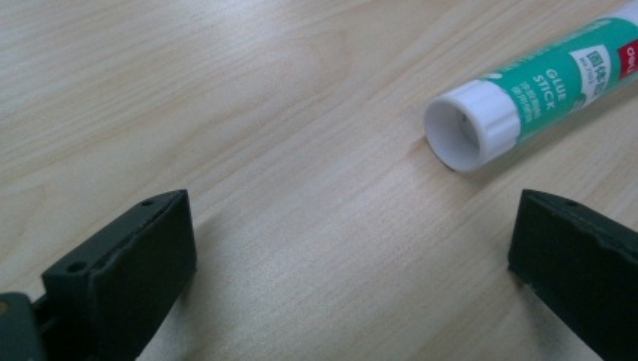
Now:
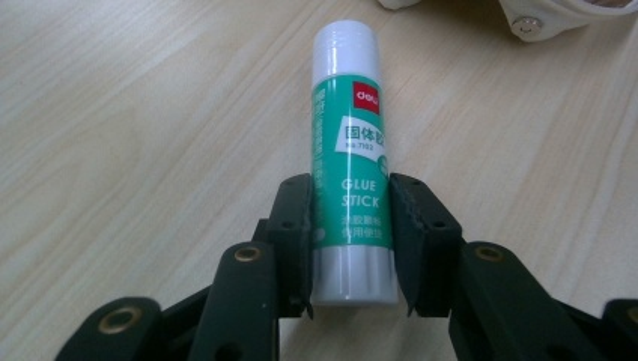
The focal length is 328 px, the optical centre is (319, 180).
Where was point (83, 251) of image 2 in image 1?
[285, 140]
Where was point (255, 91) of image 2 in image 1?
[466, 45]
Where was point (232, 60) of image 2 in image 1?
[444, 14]
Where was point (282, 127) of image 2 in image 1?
hidden
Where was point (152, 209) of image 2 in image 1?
[356, 121]
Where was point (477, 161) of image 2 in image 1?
out of view
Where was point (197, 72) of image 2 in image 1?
[409, 16]
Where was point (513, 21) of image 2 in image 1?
out of view
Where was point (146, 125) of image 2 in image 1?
[356, 48]
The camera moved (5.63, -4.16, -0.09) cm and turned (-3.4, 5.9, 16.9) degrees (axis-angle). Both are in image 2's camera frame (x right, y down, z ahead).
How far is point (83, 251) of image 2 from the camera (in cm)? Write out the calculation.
In image 1: (285, 140)
Lens distortion: small
With the camera's turn undone = (285, 140) rotated by (3.4, -5.9, -16.9) degrees = (237, 136)
Shift in x = 237 - 83 = 154 px
Pixels from centre = 237 - 319 = -82 px
Depth = (focal length · move right - pixels from centre · move ahead) / shift = (328 · 5.63 - (-82) · (-0.09)) / 154 = (1846.64 - 7.38) / 154 = 1839.26 / 154 = 11.9 cm
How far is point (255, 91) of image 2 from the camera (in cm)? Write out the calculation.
In image 1: (466, 45)
Lens distortion: small
With the camera's turn undone = (466, 45) rotated by (3.4, -5.9, -16.9) degrees = (384, -5)
Shift in x = 384 - 255 = 129 px
Pixels from centre = 384 - 319 = 65 px
Depth = (focal length · move right - pixels from centre · move ahead) / shift = (328 · 5.63 - 65 · (-0.09)) / 129 = (1846.64 - (-5.85)) / 129 = 1852.49 / 129 = 14.4 cm
